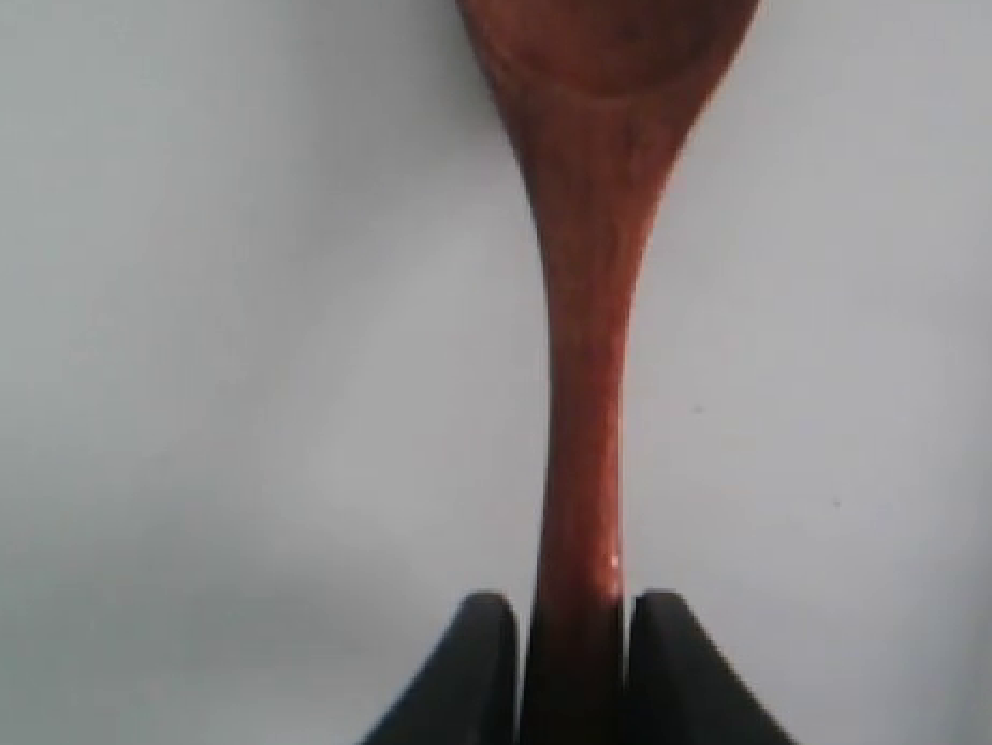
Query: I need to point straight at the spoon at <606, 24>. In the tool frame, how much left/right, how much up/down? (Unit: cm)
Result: Right by 0.4 cm / up by 6.8 cm.
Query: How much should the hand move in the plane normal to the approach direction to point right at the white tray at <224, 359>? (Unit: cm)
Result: Left by 4.7 cm / up by 2.5 cm.
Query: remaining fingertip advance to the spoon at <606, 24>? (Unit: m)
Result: 0.026 m.
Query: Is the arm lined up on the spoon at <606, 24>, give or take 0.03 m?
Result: No.
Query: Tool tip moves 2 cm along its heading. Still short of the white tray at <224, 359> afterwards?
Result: Yes.
